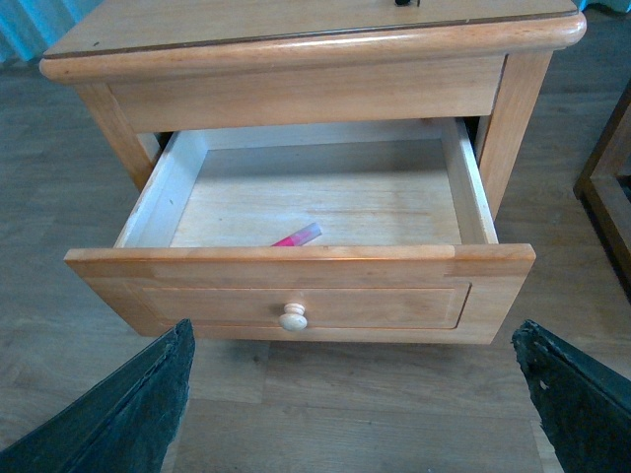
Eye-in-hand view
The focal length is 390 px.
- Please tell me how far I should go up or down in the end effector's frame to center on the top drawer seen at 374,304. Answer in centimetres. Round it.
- 15 centimetres down
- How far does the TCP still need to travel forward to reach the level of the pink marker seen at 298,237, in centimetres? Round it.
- 32 centimetres
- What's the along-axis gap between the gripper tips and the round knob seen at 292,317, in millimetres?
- 183 millimetres
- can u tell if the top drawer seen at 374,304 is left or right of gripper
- right
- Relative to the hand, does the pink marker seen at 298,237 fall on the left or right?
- left
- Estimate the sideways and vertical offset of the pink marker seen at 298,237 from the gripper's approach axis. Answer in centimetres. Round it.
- 3 centimetres left, then 15 centimetres down
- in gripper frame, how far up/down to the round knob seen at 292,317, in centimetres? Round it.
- 16 centimetres down
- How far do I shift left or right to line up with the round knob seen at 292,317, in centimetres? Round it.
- 3 centimetres left
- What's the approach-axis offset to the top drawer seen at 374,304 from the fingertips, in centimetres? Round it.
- 19 centimetres
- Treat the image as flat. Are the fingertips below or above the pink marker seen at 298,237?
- below
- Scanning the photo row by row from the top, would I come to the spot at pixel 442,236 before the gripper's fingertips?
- yes
